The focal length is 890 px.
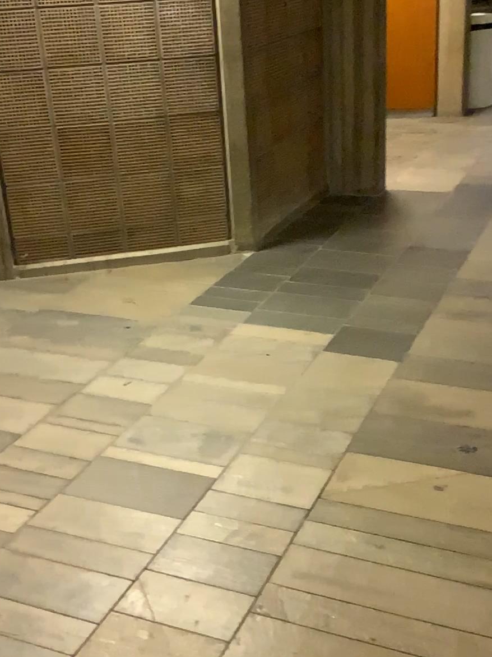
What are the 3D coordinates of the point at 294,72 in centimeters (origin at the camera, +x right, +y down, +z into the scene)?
(25, -134, 464)

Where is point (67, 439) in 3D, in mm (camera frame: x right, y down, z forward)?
(-558, 344, 2828)

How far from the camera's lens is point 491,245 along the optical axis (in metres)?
4.28

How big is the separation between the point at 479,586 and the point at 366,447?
0.66m

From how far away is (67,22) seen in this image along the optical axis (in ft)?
12.6

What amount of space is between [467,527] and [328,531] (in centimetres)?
35

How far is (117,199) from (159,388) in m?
1.40

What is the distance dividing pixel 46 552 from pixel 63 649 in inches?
14.1

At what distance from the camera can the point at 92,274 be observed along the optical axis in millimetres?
4188

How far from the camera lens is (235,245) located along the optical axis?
443 cm

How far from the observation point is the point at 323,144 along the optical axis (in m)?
4.91

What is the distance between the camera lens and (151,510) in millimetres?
2451

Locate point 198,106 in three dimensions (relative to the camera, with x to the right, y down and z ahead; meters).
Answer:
(-0.22, -1.03, 4.11)

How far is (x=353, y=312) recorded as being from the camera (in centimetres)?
361

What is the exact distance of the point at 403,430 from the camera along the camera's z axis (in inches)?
108

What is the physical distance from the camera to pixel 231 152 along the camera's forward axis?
13.8 feet
